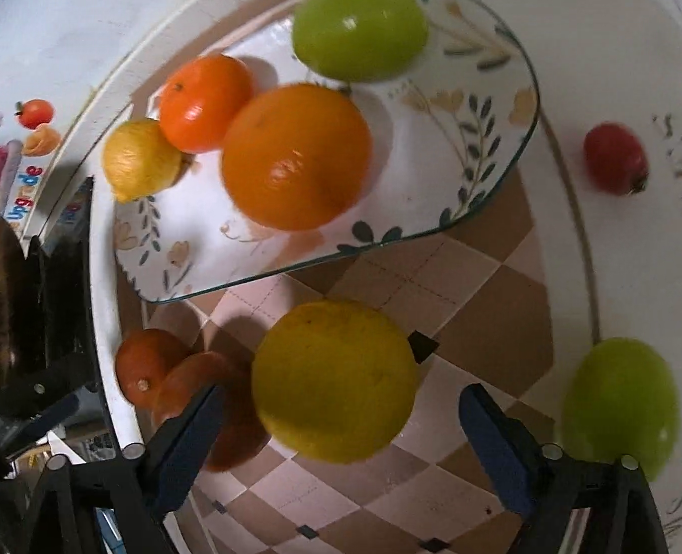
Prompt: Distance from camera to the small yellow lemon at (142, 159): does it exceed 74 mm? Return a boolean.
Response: True

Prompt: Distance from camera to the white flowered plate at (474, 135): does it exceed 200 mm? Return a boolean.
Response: False

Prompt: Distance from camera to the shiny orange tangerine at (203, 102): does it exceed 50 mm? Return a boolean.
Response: True

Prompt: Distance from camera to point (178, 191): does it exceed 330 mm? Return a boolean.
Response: False

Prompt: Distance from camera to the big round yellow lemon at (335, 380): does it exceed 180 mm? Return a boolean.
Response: False

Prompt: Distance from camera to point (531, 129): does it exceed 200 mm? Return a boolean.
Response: False

